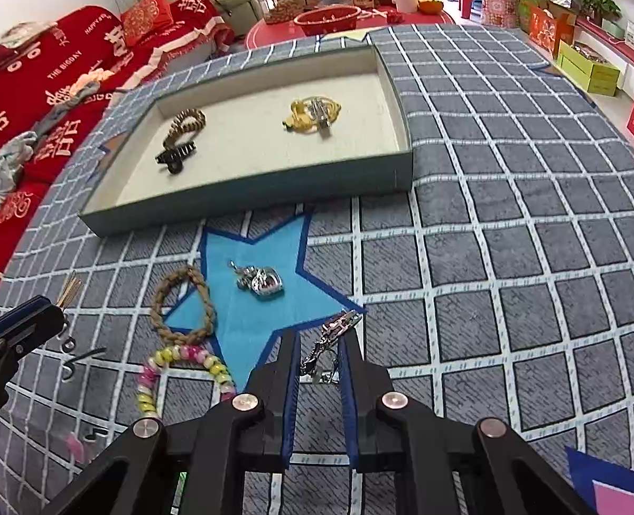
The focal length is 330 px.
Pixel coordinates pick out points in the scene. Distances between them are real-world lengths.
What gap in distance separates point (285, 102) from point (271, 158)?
0.097 m

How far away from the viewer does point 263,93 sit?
0.344m

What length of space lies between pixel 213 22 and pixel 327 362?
7.878ft

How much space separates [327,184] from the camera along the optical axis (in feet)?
0.698

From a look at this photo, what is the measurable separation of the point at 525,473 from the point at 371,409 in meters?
0.040

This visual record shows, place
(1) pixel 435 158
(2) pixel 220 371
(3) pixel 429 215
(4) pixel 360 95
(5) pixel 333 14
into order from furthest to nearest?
(5) pixel 333 14 > (4) pixel 360 95 > (1) pixel 435 158 > (3) pixel 429 215 > (2) pixel 220 371

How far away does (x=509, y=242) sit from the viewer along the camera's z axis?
0.177 m

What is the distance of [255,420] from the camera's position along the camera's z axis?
0.225ft

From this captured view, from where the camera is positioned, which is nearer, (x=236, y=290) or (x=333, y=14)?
(x=236, y=290)

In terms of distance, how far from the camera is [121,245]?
255mm

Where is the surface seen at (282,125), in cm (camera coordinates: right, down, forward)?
(-3.2, -12.6, 29.1)

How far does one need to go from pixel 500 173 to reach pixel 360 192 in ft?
0.356

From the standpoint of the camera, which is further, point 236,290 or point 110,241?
point 110,241

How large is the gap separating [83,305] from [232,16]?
254.5 centimetres

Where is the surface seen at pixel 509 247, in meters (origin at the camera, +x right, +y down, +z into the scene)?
(0.119, -0.006, 0.176)

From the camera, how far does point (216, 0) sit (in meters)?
1.767

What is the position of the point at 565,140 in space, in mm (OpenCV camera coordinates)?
(223, -106, 215)

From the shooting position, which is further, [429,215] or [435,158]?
[435,158]

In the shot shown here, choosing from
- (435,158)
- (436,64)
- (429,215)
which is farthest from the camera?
(436,64)

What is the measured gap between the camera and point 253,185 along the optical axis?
0.700 feet

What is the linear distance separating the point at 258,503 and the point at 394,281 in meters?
0.143

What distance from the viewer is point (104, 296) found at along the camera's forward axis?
8.86 inches

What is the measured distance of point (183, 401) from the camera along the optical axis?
16.5 cm
